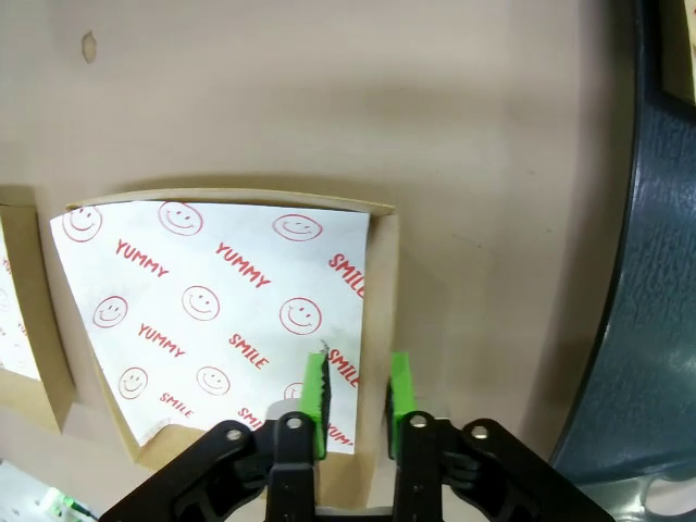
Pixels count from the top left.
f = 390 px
- please estimate depth for the point at (439, 273)
In metres, please. Return JSON.
- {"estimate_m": 0.151}
- Please report the distance between the lens and the point at (381, 88). In metres, please. Return JSON.
- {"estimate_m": 0.130}
- depth of the point at (34, 455)
In metres, please. Return JSON.
- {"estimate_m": 0.246}
- So how far away from us is the point at (670, 334) in this picture? In metres, please. Return JSON.
- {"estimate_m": 0.144}
- Depth estimate for the point at (581, 278), please. In metres, please. Return JSON.
- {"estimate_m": 0.146}
- From where this photo was taken, how far away is the point at (164, 81)? In metres, please. Return JSON.
- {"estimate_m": 0.135}
- Depth estimate for the point at (342, 355), please. In metres, please. Return JSON.
- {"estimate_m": 0.165}
- Could you work out the distance between the point at (581, 278) and the point at (342, 355)? In metres, please. Return JSON.
- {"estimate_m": 0.106}
